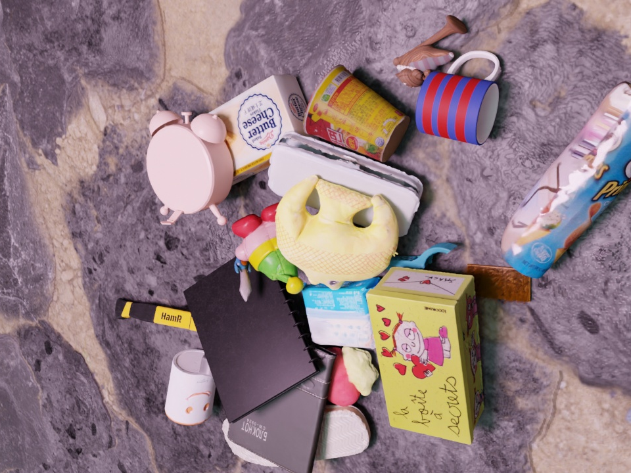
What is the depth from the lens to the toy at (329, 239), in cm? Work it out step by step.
Edges: (276, 232), (398, 232)
Real size parallel to the image plane: about 16.2 cm
Apparent size = 398 - 276 = 122 px
Focal length: about 600 px
Depth = focal length * real size / apparent size = 600 * 16.2 / 122 = 79.7 cm
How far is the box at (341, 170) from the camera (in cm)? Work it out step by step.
Edges: (270, 157), (418, 207)
Real size parallel to the image plane: about 21.0 cm
Apparent size = sqrt((418 - 270)^2 + (207 - 157)^2) = 156 px
Depth = focal length * real size / apparent size = 600 * 21.0 / 156 = 80.8 cm
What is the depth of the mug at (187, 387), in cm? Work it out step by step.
Edges: (196, 349), (186, 425)
Real size parallel to the image plane: about 13.6 cm
Apparent size = sqrt((196 - 186)^2 + (425 - 349)^2) = 77 px
Depth = focal length * real size / apparent size = 600 * 13.6 / 77 = 106.0 cm
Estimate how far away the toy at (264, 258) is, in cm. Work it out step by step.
Edges: (267, 206), (296, 294)
Real size parallel to the image plane: about 13.6 cm
Apparent size = sqrt((296 - 267)^2 + (294 - 206)^2) = 93 px
Depth = focal length * real size / apparent size = 600 * 13.6 / 93 = 87.7 cm
